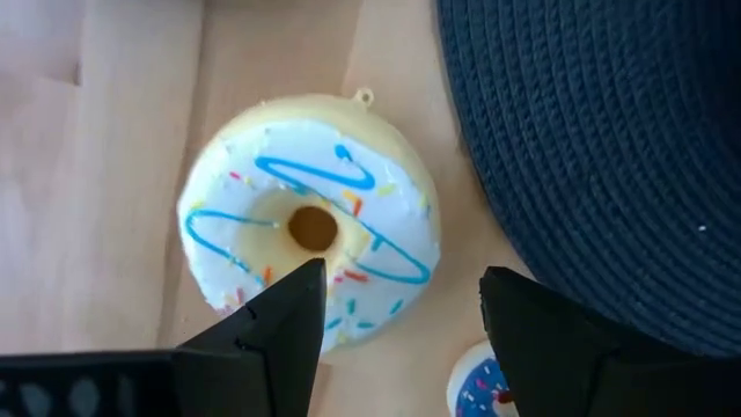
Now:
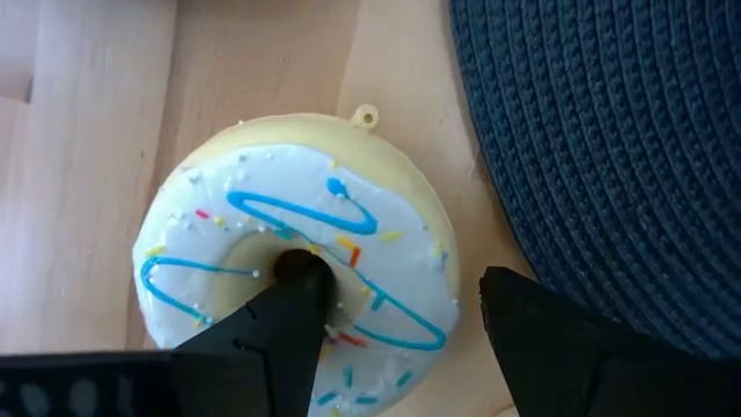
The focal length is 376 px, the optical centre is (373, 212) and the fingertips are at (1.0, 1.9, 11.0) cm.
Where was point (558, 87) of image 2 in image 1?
[527, 76]
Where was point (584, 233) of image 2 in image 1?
[545, 199]
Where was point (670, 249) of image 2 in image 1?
[616, 212]
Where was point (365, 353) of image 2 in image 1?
[365, 286]
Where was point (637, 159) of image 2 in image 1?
[591, 137]
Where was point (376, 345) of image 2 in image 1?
[374, 279]
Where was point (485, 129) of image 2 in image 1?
[466, 111]
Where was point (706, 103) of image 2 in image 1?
[648, 91]
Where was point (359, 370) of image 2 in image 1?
[360, 299]
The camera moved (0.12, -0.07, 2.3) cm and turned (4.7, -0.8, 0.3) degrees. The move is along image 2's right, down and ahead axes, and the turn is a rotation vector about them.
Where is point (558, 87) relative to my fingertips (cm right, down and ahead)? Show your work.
Same point in image 1: (527, 76)
Lens distortion: small
Corrected for the turn = (527, 76) rotated by (-4.7, 0.8, -0.3) degrees = (528, 108)
Parallax in x = 528 − 558 = -30 px
Pixels from centre = 528 − 373 = 155 px
Depth = (focal length × move right − pixels from centre × move ahead) / parallax = (376 × 0.12 − 155 × 2.3) / (-30) = (45.12 − 356.5) / (-30) = -311.38 / (-30) = 10.4 cm
Right of the camera = (x − centre x) × depth / focal length = (558 − 373) × 10.4 / 376 = 5.1 cm
Down from the camera = (y − centre y) × depth / focal length = (87 − 212) × 10.4 / 376 = -3.5 cm
From the fingertips = (right, down, depth) − fingertips = (5.1, -3.5, 10.4) − (1.0, 1.9, 11.0) = (4.1, -5.4, -0.6) cm
Between the fingers? no
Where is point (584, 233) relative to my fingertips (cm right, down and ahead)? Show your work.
Same point in image 1: (545, 199)
Lens distortion: small
Corrected for the turn = (545, 199) rotated by (-4.7, 0.8, -0.3) degrees = (551, 229)
Parallax in x = 551 − 584 = -33 px
Pixels from centre = 551 − 373 = 178 px
Depth = (focal length × move right − pixels from centre × move ahead) / parallax = (376 × 0.12 − 178 × 2.3) / (-33) = (45.12 − 409.4) / (-33) = -364.28 / (-33) = 11.0 cm
Right of the camera = (x − centre x) × depth / focal length = (584 − 373) × 11.0 / 376 = 6.2 cm
Down from the camera = (y − centre y) × depth / focal length = (233 − 212) × 11.0 / 376 = 0.6 cm
From the fingertips = (right, down, depth) − fingertips = (6.2, 0.6, 11.0) − (1.0, 1.9, 11.0) = (5.2, -1.3, 0.0) cm
Between the fingers? no
